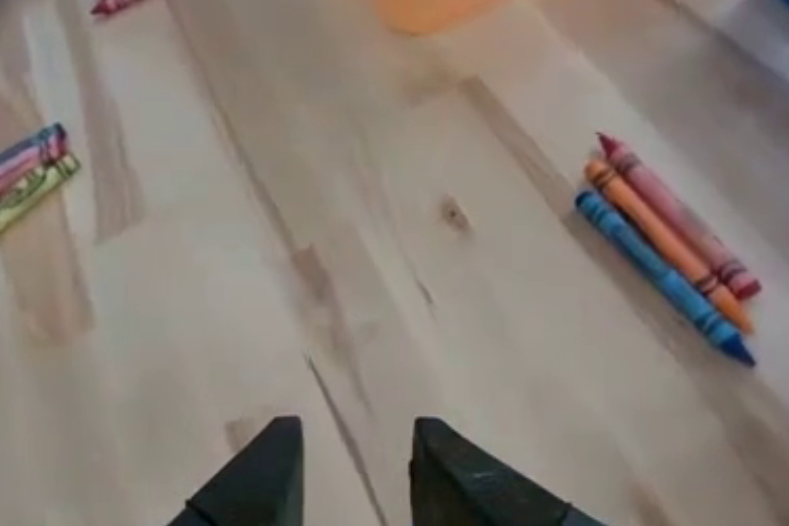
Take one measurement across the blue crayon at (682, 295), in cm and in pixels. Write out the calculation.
True size ≈ 9.0 cm
Opposite edges: (580, 193), (751, 364)
Apparent size = √((751 − 580)² + (364 − 193)²) = 242 px
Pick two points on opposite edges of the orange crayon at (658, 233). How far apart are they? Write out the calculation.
True size ≈ 9.1 cm
Opposite edges: (588, 163), (753, 328)
Apparent size = √((753 − 588)² + (328 − 163)²) = 233 px
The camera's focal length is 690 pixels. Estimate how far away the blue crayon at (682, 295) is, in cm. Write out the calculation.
Distance = focal length × true size / apparent size = 690 × 9.0 / 242 = 25.7 cm
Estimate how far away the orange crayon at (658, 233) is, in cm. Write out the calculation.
Distance = focal length × true size / apparent size = 690 × 9.1 / 233 = 26.9 cm
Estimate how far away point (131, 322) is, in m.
0.32
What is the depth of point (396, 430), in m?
0.26
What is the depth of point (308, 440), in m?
0.27
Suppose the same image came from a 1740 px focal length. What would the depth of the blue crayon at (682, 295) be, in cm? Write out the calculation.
Distance = focal length × true size / apparent size = 1740 × 9.0 / 242 = 64.7 cm
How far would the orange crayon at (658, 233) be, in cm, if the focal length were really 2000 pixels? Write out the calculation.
Distance = focal length × true size / apparent size = 2000 × 9.1 / 233 = 78.1 cm
